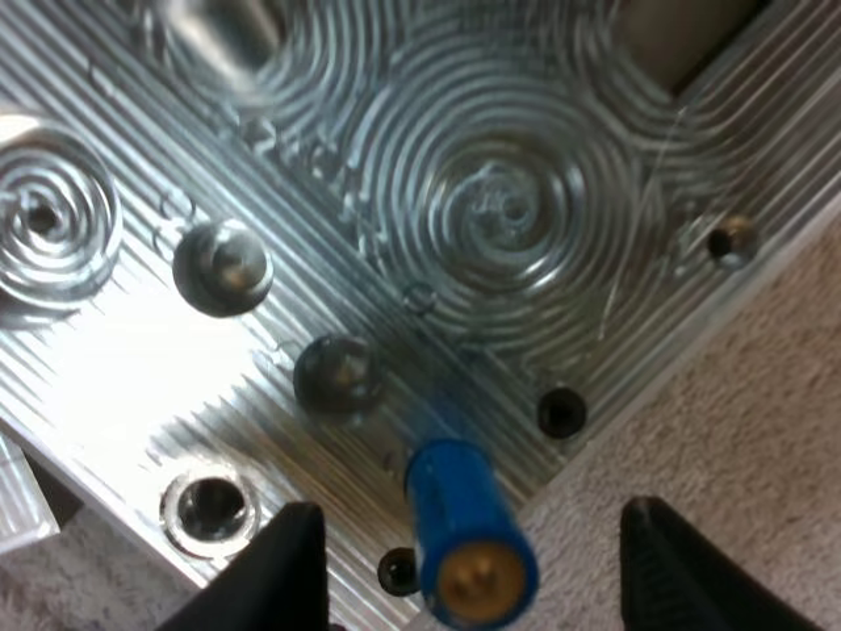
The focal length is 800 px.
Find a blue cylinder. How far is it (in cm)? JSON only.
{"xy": [477, 564], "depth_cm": 11.8}
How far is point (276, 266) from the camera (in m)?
0.15
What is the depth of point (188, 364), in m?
0.15
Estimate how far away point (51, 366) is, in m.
0.15
